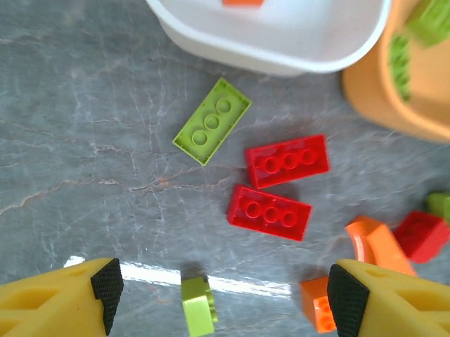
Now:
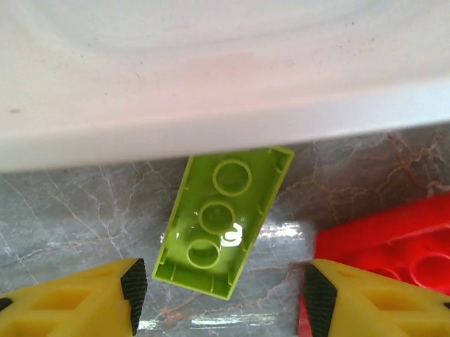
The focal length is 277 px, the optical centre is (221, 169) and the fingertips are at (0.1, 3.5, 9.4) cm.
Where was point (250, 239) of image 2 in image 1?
[222, 138]
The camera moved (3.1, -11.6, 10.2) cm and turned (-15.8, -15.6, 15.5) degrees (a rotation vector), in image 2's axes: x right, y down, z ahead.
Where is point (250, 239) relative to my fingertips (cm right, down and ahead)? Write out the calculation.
Same point in image 1: (222, 138)
Lens distortion: small
Corrected for the turn = (222, 138) rotated by (15.8, 15.6, -15.5) degrees = (281, 44)
Shift in y = 44 - 239 = -195 px
Pixels from centre = 44 - 169 = -125 px
Depth = (focal length * move down - pixels from centre * move ahead) / shift = (277 * (-11.6) - (-125) * 10.2) / (-195) = (-3213.2 - (-1275)) / (-195) = -1938.2 / (-195) = 9.9 cm
Right of the camera = (x - centre x) * depth / focal length = (250 - 221) * 9.9 / 277 = 1.0 cm
Down from the camera = (y - centre y) * depth / focal length = (239 - 169) * 9.9 / 277 = 2.5 cm
From the fingertips = (right, down, depth) - fingertips = (1.0, 2.5, 9.9) - (0.1, 3.5, 9.4) = (0.9, -1.0, 0.5) cm
Between the fingers? maybe
